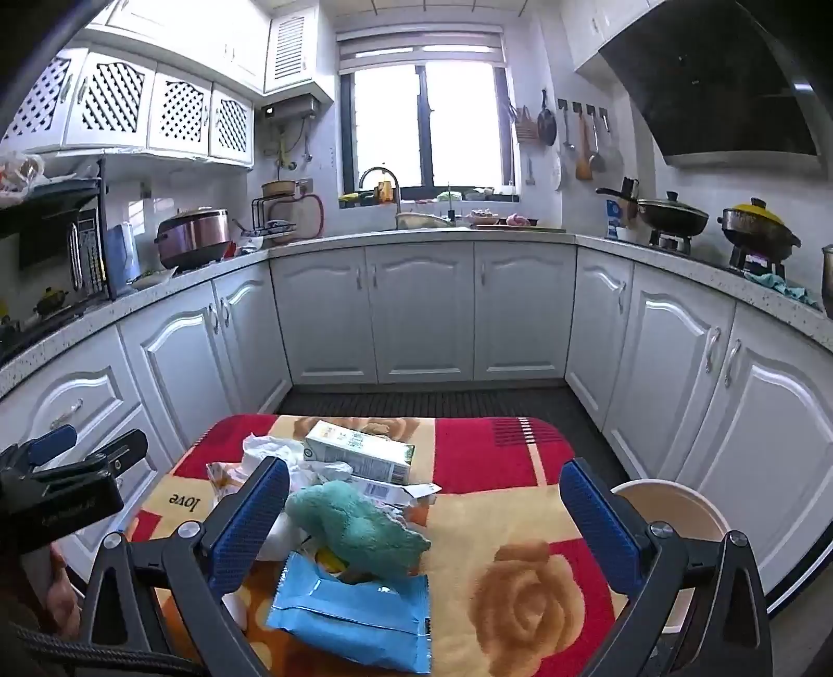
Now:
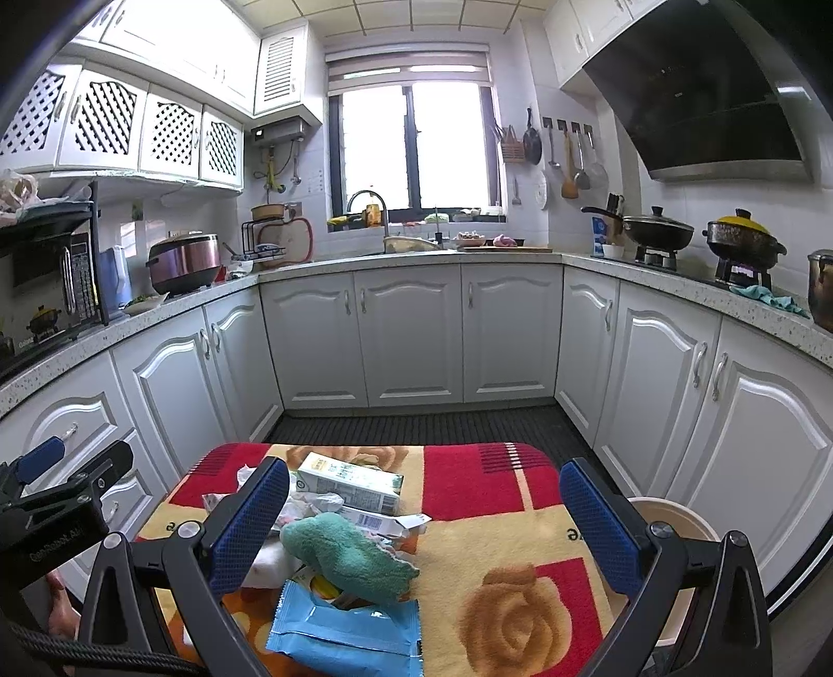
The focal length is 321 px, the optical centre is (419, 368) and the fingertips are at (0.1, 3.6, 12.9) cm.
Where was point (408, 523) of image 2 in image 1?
[417, 492]
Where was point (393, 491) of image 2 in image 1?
[404, 461]
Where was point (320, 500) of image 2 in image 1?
[328, 468]
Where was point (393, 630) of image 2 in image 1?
[401, 607]
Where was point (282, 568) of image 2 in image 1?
[287, 540]
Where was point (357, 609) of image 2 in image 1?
[364, 583]
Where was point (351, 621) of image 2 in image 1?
[356, 596]
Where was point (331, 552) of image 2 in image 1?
[338, 522]
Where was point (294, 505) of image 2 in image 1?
[301, 475]
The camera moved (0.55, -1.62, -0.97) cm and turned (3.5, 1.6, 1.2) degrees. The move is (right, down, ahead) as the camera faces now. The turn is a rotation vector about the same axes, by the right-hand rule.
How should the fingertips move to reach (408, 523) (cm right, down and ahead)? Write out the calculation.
Match in image 1: (417, 492)
Lens distortion: small
Without the rotation = (417, 492) rotated by (-3.5, -1.6, -1.2) degrees = (411, 515)
Shift in y = 515 - 523 = -8 px, too small to triangulate
Estimated depth ≈ 29.5 cm
Right of the camera ≈ -1.0 cm
Down from the camera ≈ 15.4 cm
From the fingertips = (right, down, depth) - fingertips = (-1.0, 15.4, 29.5) - (0.1, 3.6, 12.9) = (-1.1, 11.8, 16.6) cm
Between the fingers? no
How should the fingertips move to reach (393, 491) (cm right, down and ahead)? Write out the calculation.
Match in image 1: (404, 461)
Lens distortion: small
Without the rotation = (404, 461) rotated by (-3.5, -1.6, -1.2) degrees = (397, 483)
Shift in y = 483 - 491 = -8 px, too small to triangulate
Estimated depth ≈ 34.3 cm
Right of the camera ≈ -2.9 cm
Down from the camera ≈ 13.9 cm
From the fingertips = (right, down, depth) - fingertips = (-2.9, 13.9, 34.3) - (0.1, 3.6, 12.9) = (-3.0, 10.3, 21.4) cm
Between the fingers? no
